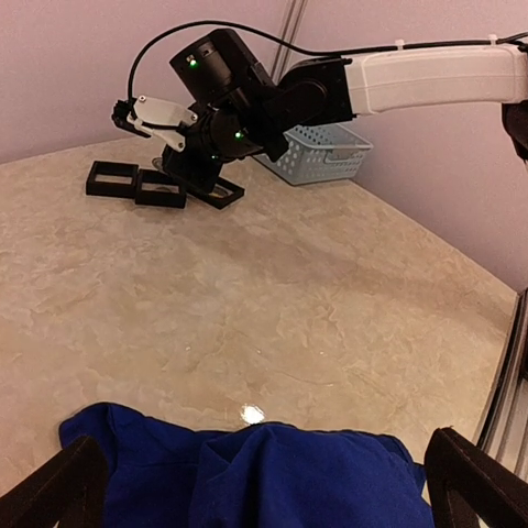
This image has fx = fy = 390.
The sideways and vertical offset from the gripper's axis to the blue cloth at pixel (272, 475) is 0.7 centimeters right and 8.5 centimeters down.
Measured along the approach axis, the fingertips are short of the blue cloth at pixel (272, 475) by 5.0 centimeters.
